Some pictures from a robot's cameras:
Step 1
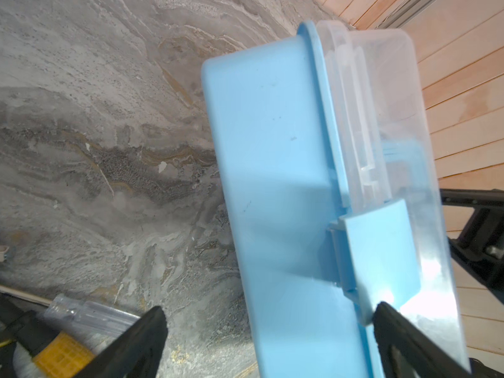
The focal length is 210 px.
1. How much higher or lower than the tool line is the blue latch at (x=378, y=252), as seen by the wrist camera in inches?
up: 0.6 inches
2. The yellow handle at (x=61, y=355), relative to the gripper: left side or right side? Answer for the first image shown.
left
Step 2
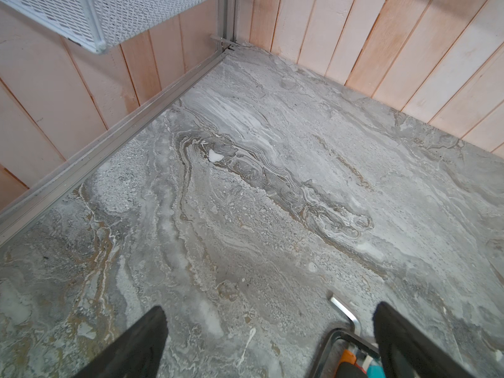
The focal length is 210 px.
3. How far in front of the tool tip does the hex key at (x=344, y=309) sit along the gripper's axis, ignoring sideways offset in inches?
approx. 3.3 inches
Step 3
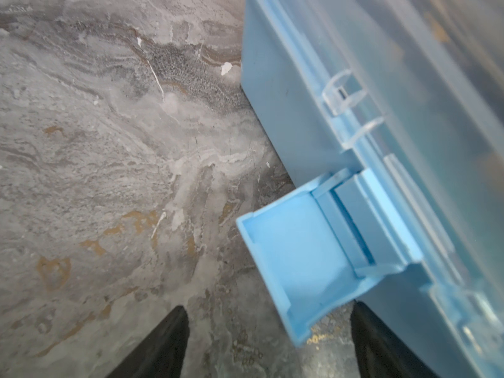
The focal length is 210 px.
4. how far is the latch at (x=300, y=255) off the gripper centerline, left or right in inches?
right: 0.6 inches
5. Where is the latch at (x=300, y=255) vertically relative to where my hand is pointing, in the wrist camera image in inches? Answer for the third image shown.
up: 1.0 inches
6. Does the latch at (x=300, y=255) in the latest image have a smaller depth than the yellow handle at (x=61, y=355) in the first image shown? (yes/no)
yes
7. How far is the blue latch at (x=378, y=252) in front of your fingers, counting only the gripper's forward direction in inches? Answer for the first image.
approx. 0.8 inches
